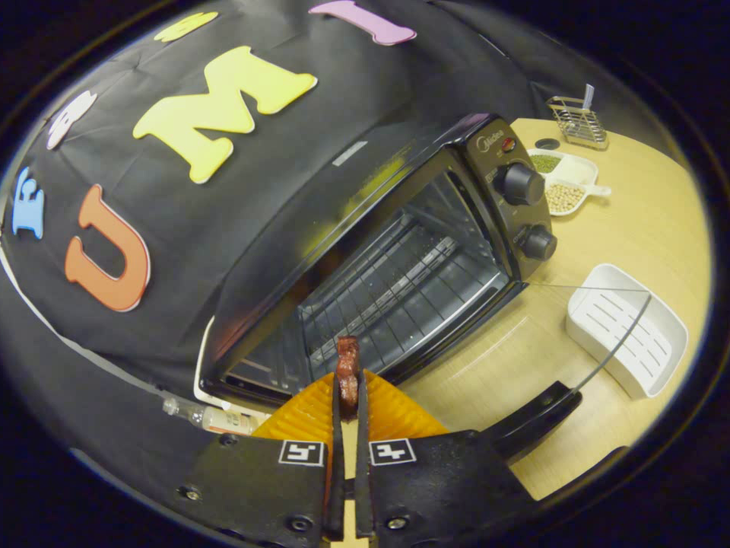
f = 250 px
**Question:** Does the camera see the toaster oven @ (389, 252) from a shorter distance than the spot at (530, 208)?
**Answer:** no

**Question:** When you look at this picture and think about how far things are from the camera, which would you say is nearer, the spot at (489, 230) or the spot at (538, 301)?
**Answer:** the spot at (489, 230)

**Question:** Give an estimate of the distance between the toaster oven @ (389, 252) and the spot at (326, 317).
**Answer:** 15.0 centimetres

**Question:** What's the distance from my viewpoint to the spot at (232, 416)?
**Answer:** 33.6 centimetres

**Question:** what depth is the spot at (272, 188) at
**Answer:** 44.4 centimetres

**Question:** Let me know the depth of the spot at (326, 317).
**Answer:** 36.4 centimetres

